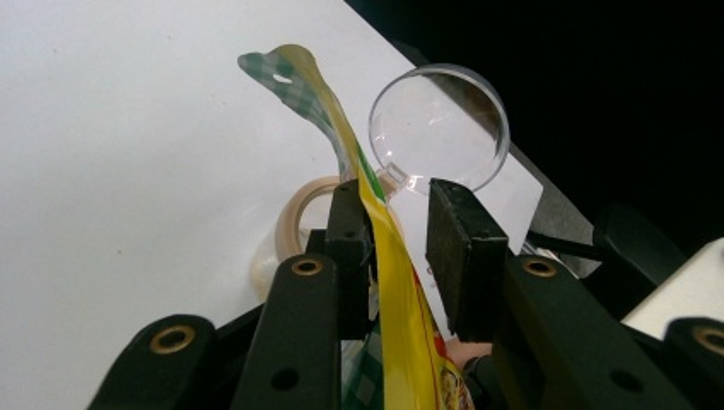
Work out which of the spot at [216, 246] and the spot at [675, 260] is closer to the camera. spot at [216, 246]
what is distance of the spot at [490, 269] to the camera
(Unit: cm) Digits only. 8.1
If I'm looking through this camera, how far away is the spot at [82, 267]? (Unit: cm) Digits only. 23.3
Estimate the distance between the camera and the spot at [81, 388]. (Unit: cm) Digits only. 20.9
Can you tell me whether the spot at [207, 347] or the spot at [408, 181] is closer to the camera? spot at [207, 347]
